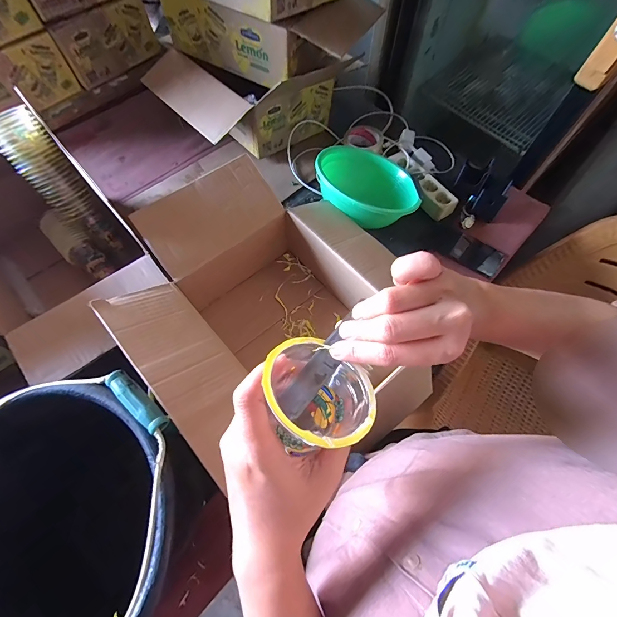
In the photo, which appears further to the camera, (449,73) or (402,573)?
(449,73)

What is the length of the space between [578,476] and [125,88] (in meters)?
1.204

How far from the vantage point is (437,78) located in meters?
0.950

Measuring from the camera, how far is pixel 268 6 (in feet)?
1.874

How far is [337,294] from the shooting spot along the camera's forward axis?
24.87 inches

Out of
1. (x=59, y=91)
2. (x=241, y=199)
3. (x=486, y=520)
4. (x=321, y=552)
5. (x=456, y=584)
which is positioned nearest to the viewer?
(x=456, y=584)

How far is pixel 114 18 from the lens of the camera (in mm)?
801

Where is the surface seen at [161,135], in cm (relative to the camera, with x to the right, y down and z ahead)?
(-38.5, -45.5, 84.4)

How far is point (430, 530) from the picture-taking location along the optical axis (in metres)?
0.224

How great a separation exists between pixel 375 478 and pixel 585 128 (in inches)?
47.86

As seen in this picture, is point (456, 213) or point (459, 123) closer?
point (456, 213)

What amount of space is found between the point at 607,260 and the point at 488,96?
56.7 centimetres

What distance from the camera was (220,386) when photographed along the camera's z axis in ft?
1.415

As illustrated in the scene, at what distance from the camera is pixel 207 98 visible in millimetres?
726

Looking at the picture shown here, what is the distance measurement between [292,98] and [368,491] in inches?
31.04

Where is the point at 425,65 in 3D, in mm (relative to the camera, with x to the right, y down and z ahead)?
(331, -686, 909)

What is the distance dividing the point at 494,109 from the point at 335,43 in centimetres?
52.7

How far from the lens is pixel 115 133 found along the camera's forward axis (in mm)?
854

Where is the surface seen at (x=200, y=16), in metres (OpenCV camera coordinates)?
(-0.233, -0.628, 0.693)

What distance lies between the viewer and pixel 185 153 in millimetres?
818

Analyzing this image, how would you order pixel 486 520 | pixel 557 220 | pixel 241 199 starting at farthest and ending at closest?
pixel 557 220, pixel 241 199, pixel 486 520

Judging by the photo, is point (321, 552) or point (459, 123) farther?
point (459, 123)

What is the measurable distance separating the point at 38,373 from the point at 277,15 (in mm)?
715
